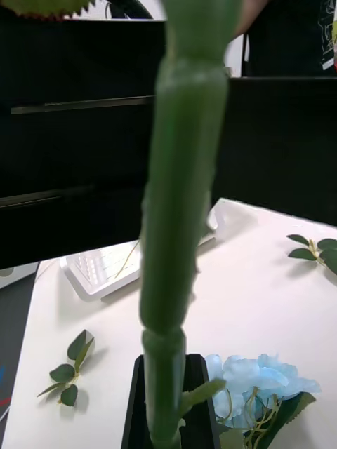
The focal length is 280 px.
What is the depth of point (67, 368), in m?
0.488
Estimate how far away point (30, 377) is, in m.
0.512
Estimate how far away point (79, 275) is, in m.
0.608
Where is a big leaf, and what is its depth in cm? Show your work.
Position in the image: (62, 373)
Endpoints: (62, 365), (62, 382)
Apparent size = 382 − 365 = 17 px
Real size ≈ 3.0 cm
Depth = focal length × real size / apparent size = 280 × 3.0 / 17 = 49.4 cm
